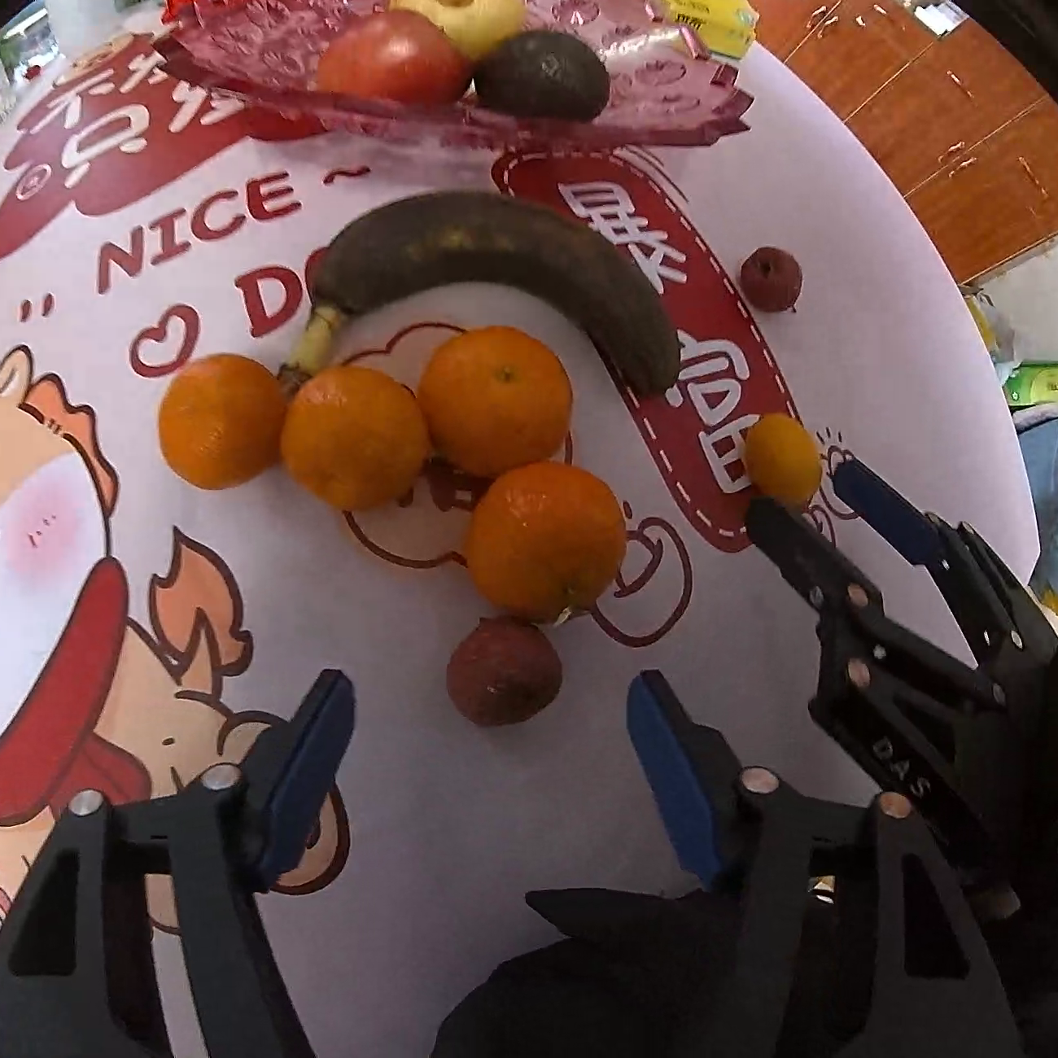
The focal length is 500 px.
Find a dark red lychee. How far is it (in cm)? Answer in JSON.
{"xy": [504, 671], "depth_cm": 12.7}
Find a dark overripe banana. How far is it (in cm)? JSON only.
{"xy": [505, 260], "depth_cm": 15.1}
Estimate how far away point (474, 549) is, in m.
0.131
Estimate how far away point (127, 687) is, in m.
0.128
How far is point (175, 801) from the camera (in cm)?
6.5
